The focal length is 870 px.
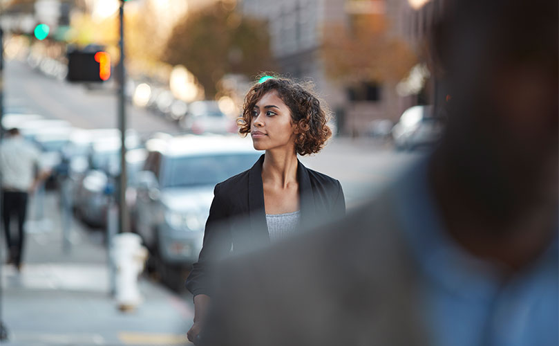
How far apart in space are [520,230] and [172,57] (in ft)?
194

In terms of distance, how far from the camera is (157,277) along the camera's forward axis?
35.6 feet

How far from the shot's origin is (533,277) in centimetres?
49

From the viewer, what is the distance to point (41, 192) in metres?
16.6

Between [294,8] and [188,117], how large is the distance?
2192 centimetres

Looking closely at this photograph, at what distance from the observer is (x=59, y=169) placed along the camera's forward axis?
554 inches

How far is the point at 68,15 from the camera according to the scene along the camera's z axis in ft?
34.8

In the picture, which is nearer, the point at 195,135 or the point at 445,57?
the point at 445,57

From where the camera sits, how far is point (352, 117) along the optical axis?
5200cm

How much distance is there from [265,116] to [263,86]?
3.2 inches

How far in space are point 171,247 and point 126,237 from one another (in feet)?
2.18

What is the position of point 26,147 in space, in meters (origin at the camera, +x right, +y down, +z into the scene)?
(-3.10, -0.32, 10.69)

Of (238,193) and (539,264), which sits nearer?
(539,264)

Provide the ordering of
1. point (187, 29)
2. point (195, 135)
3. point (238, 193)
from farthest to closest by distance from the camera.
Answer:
1. point (187, 29)
2. point (195, 135)
3. point (238, 193)

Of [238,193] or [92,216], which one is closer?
[238,193]

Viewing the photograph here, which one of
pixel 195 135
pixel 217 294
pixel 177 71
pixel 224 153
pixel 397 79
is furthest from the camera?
pixel 177 71

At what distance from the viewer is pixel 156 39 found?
198 ft

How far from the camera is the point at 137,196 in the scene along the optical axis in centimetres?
1150

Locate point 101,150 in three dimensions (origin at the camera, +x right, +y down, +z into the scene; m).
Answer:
(-3.93, -0.50, 19.28)

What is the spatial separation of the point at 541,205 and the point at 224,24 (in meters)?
57.2

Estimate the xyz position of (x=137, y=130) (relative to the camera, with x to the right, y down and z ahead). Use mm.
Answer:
(-7308, -2193, 45000)

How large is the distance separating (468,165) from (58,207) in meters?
20.4

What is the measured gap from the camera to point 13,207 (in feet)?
35.0
